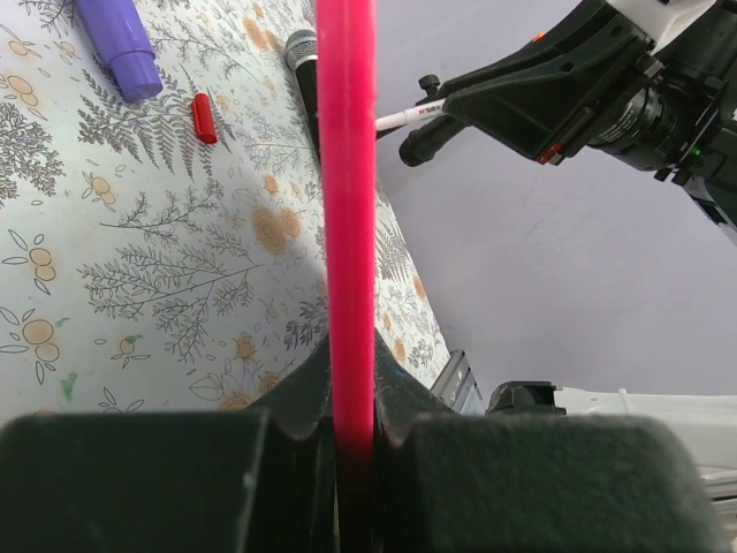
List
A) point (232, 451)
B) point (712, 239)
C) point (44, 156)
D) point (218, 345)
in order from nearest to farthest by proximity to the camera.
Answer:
point (232, 451) < point (44, 156) < point (218, 345) < point (712, 239)

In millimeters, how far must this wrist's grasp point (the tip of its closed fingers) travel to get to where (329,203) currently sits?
96

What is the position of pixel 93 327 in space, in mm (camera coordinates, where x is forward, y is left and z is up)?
(220, 131, -23)

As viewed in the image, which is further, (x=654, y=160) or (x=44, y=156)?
(x=654, y=160)

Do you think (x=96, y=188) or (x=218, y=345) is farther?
(x=218, y=345)

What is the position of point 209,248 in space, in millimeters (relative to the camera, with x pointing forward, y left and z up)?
(314, 105, 23)

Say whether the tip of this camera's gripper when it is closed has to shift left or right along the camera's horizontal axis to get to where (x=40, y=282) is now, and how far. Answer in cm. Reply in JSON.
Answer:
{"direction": "left", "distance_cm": 14.5}

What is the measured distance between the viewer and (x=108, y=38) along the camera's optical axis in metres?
0.273

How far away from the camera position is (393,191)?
2.537 feet

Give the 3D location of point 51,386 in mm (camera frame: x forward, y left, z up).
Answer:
(194, 134, -46)

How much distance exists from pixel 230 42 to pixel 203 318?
308 millimetres

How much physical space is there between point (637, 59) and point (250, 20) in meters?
0.405

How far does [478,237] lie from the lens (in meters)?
0.731

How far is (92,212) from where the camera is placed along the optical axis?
0.242 meters

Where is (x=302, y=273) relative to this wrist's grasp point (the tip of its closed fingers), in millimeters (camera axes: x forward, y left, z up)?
(264, 51, 25)

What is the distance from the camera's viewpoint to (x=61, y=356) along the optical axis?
0.202 m

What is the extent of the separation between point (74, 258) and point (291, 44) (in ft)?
1.375

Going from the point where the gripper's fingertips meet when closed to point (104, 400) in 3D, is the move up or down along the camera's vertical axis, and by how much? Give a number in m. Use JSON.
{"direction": "down", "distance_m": 0.039}

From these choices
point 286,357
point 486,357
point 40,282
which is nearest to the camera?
point 40,282

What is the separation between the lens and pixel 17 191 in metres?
0.210

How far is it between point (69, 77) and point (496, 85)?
0.867ft

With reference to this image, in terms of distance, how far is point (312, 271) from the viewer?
43.0cm

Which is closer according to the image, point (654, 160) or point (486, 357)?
point (654, 160)

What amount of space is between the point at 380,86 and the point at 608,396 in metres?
0.583

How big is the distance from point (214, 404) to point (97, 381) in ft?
0.242

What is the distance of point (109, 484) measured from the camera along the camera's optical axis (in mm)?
32

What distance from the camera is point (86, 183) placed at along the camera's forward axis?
0.245 meters
